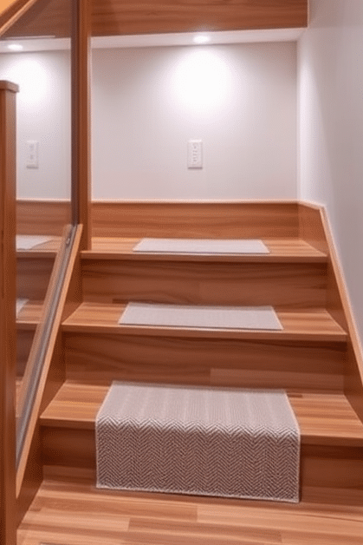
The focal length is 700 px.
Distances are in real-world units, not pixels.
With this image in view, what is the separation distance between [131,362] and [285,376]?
44 centimetres

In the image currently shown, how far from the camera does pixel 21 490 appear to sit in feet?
5.43

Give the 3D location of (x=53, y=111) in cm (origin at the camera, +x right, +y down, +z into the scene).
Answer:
(-39, -50, 210)

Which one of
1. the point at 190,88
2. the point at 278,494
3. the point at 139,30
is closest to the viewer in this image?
the point at 278,494

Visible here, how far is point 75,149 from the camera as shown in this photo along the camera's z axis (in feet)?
8.15

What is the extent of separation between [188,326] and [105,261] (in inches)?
17.2

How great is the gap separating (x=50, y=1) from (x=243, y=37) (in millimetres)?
1433

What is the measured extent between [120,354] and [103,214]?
149cm

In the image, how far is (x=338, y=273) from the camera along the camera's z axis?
86.3 inches

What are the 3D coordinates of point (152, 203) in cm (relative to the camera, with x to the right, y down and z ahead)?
(-14, -34, 340)

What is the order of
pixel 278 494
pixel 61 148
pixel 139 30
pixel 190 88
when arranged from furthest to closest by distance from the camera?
1. pixel 190 88
2. pixel 139 30
3. pixel 61 148
4. pixel 278 494

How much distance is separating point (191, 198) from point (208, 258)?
117 cm

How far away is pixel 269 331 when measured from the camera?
2.05m

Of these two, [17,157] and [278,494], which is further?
[278,494]

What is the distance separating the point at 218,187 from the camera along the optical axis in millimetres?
3478

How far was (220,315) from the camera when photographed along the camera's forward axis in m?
2.25

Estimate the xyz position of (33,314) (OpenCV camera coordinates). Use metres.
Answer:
(-0.37, 0.10, 1.75)

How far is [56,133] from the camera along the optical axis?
2.16 meters

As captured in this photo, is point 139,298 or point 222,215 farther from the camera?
point 222,215

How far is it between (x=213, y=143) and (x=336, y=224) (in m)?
1.32

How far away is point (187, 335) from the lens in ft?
6.72

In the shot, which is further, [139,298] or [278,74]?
[278,74]

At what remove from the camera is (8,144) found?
1418 millimetres
